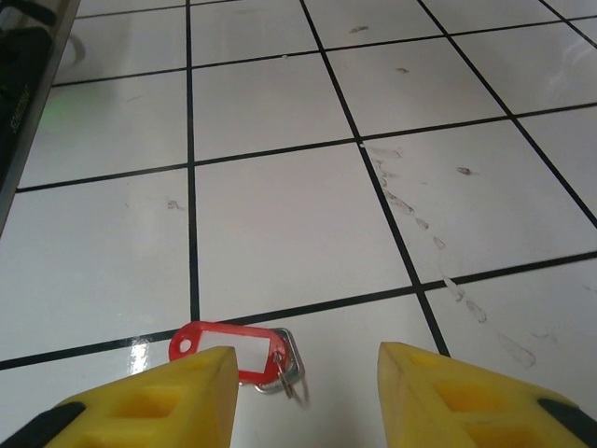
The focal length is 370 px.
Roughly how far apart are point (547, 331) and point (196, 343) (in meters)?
0.15

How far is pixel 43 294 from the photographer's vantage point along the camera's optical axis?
6.63 inches

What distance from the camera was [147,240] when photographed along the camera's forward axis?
0.18 m

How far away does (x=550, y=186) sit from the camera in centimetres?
19.7

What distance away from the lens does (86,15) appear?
319 millimetres

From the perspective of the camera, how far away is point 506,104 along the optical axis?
237 mm

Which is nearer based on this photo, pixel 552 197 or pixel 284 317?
pixel 284 317

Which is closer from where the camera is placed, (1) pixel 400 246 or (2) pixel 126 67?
(1) pixel 400 246

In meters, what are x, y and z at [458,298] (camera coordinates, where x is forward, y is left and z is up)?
(0.162, -0.071, -0.031)

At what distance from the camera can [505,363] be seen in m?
0.15

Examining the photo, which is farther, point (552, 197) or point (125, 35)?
point (125, 35)

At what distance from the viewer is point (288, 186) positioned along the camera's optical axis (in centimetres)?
20.2

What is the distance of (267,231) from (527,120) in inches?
6.99

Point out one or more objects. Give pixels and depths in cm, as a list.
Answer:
- keys (252,349): 15.1 cm

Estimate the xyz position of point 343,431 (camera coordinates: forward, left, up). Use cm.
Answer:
(13.4, -1.7, -7.5)

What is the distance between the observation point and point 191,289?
168 mm

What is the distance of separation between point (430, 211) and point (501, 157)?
0.06 meters

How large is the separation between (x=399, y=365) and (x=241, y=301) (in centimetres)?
10.0
